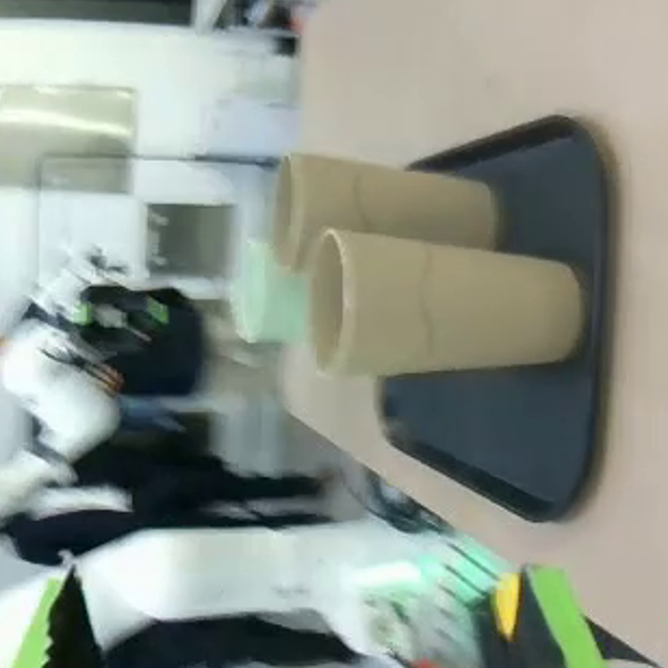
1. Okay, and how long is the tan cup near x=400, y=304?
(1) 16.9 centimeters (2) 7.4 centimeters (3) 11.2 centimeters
1
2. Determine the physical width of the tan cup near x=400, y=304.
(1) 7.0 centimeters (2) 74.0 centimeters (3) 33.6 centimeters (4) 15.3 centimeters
1
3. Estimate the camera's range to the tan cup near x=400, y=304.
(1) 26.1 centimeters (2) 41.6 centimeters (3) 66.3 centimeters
2
